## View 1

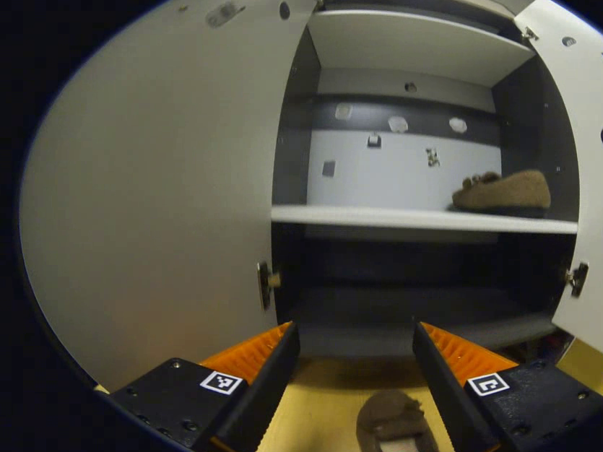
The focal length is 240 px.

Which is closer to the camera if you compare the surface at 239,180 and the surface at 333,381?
The surface at 239,180 is the nearer one.
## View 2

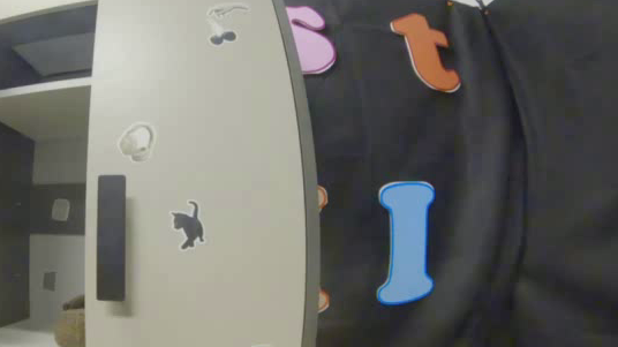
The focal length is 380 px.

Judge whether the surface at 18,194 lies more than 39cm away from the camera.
Yes
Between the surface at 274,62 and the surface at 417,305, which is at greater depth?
It's the surface at 417,305.
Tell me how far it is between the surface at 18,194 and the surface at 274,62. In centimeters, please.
Straight line: 53.8cm.
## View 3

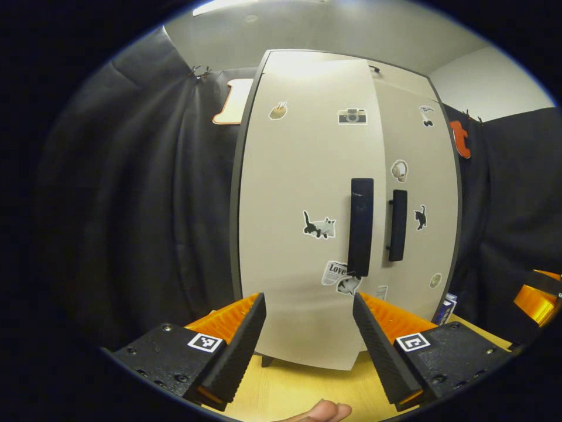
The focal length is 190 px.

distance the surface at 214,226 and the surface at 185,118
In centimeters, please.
They're about 54.9cm apart.
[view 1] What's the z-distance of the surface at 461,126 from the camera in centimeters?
41.2cm.
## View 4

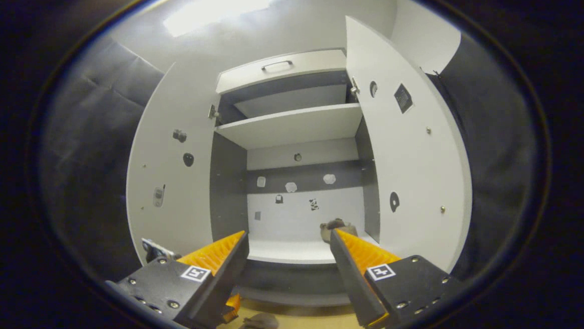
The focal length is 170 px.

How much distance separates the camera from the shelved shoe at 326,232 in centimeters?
I'd say 45.2cm.
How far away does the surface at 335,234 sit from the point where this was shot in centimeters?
The camera is 13.2cm from the surface at 335,234.
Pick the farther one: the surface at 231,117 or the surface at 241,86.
I think the surface at 231,117.
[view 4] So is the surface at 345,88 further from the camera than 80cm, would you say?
No
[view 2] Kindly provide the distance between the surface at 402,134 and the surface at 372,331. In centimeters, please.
The distance is about 51.8cm.
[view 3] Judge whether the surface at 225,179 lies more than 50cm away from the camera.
Yes
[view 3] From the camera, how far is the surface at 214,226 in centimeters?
69.8cm.
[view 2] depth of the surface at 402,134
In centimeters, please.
88.9cm or so.
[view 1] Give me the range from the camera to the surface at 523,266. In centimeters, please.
About 28.9cm from the camera.
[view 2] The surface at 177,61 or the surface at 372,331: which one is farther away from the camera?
The surface at 372,331 is the more distant one.
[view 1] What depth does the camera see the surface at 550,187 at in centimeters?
That's 21.9cm.
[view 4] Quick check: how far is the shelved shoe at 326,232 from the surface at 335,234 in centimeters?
About 36.8cm apart.
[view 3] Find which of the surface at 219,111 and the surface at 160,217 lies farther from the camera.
The surface at 219,111 is further away.
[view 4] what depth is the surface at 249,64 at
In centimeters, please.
50.1cm from the camera.
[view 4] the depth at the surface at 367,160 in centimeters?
Depth: 47.2cm.
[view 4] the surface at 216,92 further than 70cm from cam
No
